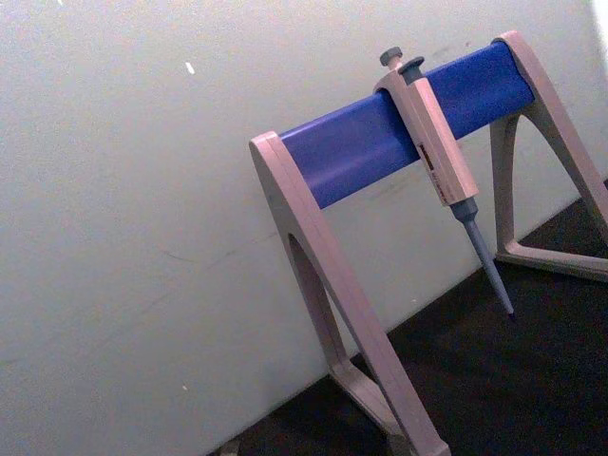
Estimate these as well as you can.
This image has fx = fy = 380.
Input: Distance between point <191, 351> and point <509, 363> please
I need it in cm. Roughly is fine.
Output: around 30cm
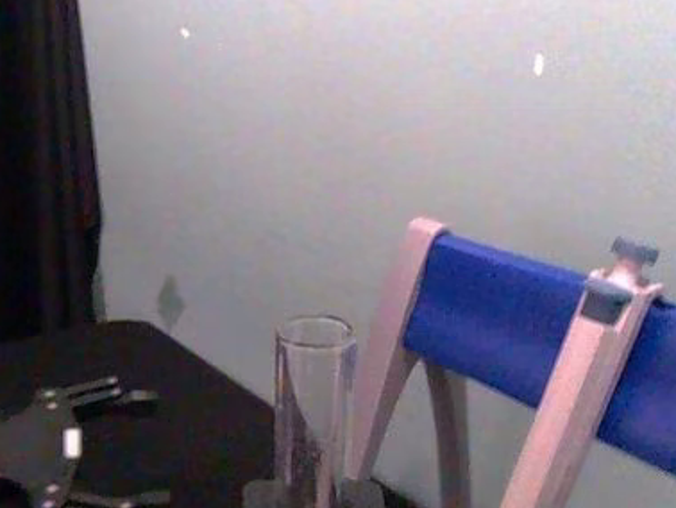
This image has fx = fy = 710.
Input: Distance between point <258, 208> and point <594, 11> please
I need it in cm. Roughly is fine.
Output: around 38cm
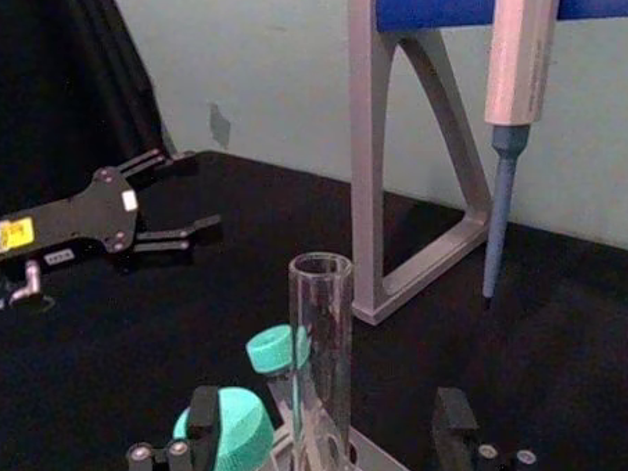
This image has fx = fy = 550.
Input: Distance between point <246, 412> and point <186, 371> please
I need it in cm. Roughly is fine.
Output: around 24cm
